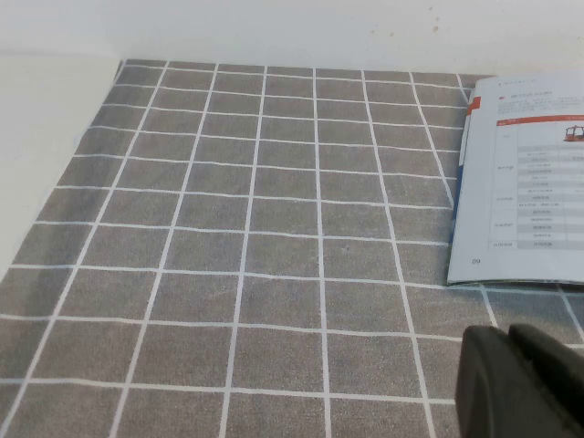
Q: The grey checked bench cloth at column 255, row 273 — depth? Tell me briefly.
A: I'd say 35 centimeters.
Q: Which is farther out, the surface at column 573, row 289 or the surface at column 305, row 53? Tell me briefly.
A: Probably the surface at column 305, row 53.
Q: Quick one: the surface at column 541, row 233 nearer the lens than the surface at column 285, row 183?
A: Yes
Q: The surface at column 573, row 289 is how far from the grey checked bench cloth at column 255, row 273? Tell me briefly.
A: Roughly 21 centimeters in a straight line.
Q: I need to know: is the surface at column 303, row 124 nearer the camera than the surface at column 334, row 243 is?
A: No
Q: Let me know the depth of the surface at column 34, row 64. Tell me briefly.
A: 56 centimeters, roughly.
